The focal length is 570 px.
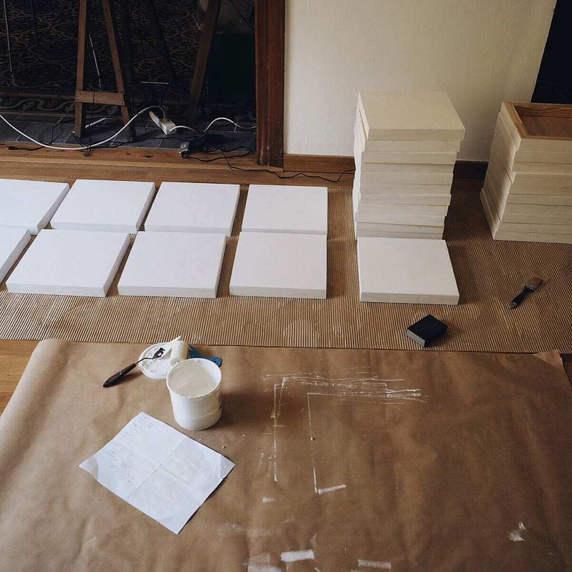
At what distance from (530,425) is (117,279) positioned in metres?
1.28

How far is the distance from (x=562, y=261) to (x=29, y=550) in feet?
5.91

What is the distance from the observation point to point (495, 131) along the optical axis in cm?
220

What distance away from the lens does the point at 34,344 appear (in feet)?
5.20

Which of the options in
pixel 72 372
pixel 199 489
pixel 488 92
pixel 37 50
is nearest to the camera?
pixel 199 489

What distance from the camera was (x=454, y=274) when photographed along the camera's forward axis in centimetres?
189

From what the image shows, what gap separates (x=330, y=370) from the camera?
1437 mm

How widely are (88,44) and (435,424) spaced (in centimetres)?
232

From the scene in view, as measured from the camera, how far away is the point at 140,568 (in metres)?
1.00

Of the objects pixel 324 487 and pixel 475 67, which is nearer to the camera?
pixel 324 487

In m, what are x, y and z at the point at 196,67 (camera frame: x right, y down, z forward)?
(-0.43, -1.07, 2.77)

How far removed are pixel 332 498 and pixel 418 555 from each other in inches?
7.5

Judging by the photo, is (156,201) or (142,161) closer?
(156,201)

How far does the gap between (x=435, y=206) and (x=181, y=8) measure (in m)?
3.62

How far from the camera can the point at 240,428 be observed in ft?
4.15

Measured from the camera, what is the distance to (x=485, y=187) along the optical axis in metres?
2.29

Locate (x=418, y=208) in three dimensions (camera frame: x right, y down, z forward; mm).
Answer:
(463, -270, 1977)

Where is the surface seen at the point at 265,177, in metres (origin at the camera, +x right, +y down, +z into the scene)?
(-0.09, -0.47, 2.47)

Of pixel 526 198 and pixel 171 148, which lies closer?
pixel 526 198

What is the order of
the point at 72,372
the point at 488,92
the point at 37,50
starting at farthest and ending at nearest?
the point at 37,50 → the point at 488,92 → the point at 72,372

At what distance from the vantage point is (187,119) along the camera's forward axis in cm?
288

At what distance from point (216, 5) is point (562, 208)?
1.75 metres

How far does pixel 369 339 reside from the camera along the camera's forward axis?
5.31 ft
